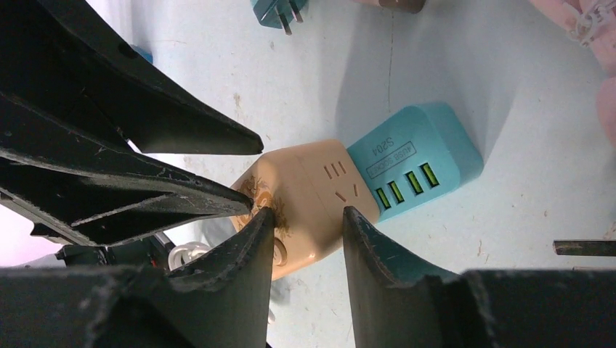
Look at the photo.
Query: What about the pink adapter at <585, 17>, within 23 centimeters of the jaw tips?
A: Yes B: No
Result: A
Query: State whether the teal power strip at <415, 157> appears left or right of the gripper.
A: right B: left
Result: A
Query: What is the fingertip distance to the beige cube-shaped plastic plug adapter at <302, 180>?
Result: 1.5 centimeters
